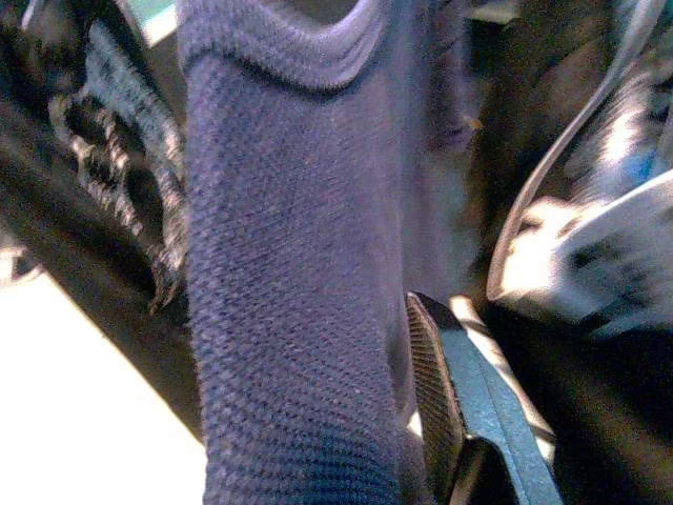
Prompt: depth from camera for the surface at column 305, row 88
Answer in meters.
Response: 0.066

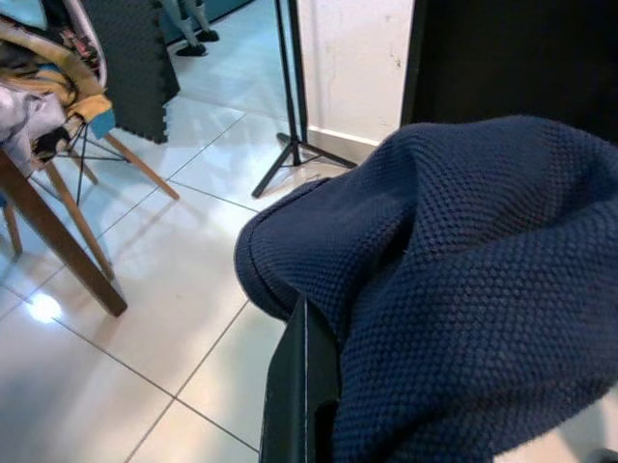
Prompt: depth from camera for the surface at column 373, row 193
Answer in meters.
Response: 0.089

